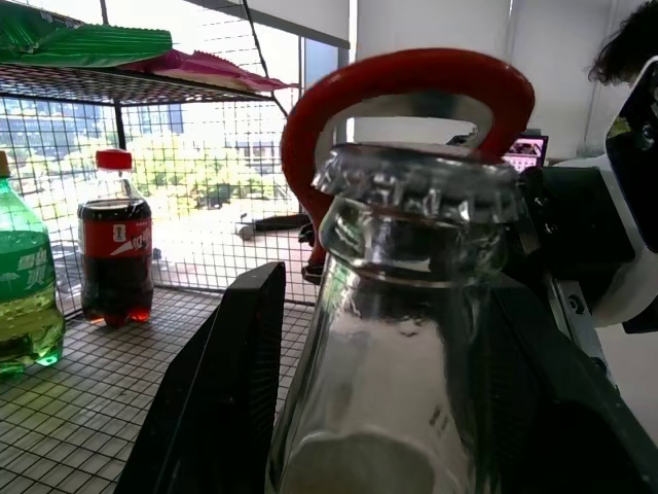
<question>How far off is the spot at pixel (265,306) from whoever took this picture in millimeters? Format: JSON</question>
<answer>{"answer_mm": 79}</answer>
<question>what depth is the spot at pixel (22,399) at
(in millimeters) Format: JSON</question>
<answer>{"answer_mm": 271}</answer>
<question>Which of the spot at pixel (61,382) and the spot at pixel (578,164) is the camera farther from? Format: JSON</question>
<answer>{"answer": "spot at pixel (61,382)"}</answer>
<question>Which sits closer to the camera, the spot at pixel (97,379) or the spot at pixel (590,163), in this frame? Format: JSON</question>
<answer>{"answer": "spot at pixel (590,163)"}</answer>
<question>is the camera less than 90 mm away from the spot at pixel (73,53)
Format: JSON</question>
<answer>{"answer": false}</answer>
